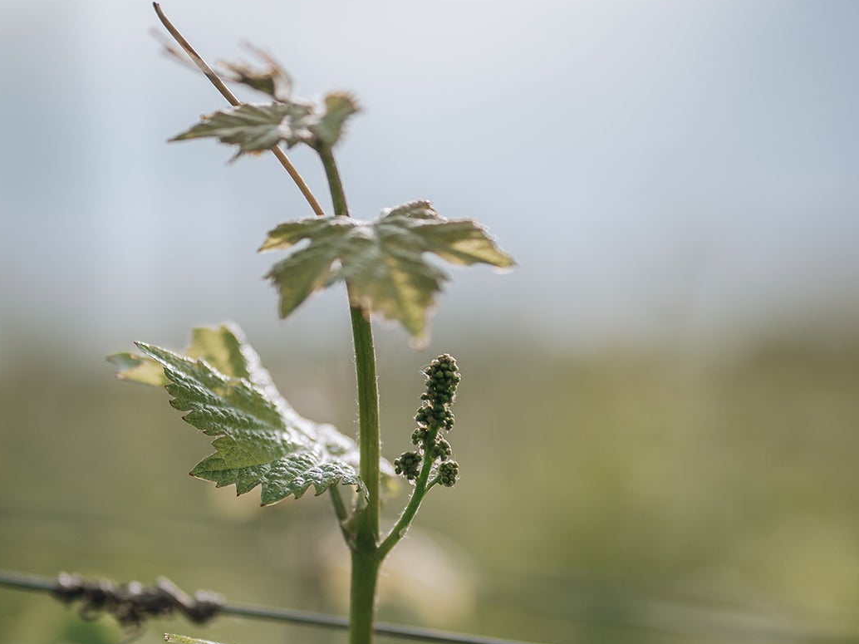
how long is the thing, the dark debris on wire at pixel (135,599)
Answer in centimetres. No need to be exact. 5
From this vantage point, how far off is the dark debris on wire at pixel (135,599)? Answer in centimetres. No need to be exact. 41
